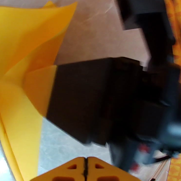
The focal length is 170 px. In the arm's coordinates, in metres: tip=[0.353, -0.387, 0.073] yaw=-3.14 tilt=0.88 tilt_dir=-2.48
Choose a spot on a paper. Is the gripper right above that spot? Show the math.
Paper: at (10, 45)
Spot straight below the gripper: (24, 132)
Gap right in the image ≈ -0.015 m
Gap up in the image ≈ 0.074 m
Image right, in the arm's axes = (cos(yaw), sin(yaw)) = (cos(-3.14), sin(-3.14)) = (-1.000, -0.002)
Image up, in the arm's axes = (-sin(yaw), cos(yaw)) = (0.002, -1.000)
Move = gap right * image right + gap up * image up = -0.015 * (-1.000, -0.002) + 0.074 * (0.002, -1.000) = (0.015, -0.074) m
Target = tip + move = (0.353, -0.387) + (0.015, -0.074) = (0.368, -0.461) m
Distance to move = sqrt(0.015^2 + (-0.074)^2) = 0.076 m
Lined up (within 0.02 m)? 0.076 >= 0.02, so no
